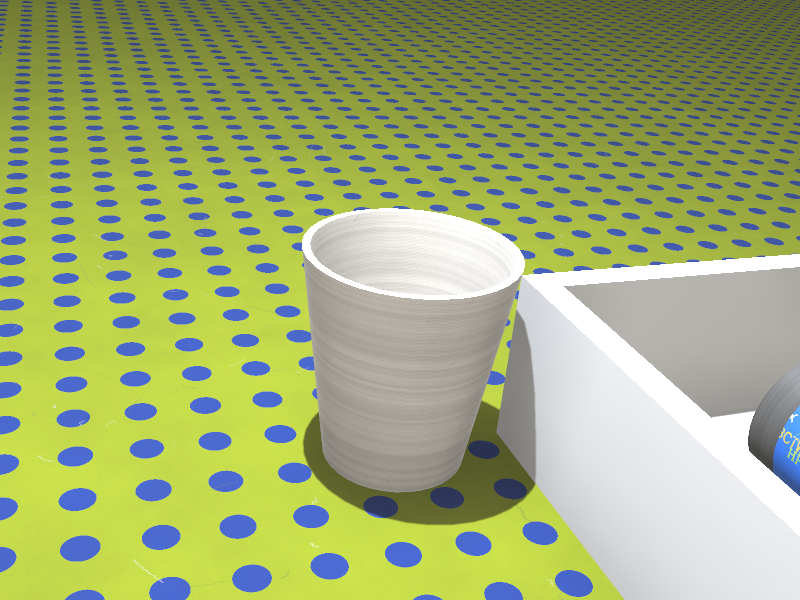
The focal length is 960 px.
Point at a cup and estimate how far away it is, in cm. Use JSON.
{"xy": [404, 345], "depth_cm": 33.0}
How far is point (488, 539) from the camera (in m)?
0.350
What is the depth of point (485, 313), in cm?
33.3
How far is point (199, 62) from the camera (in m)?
0.961
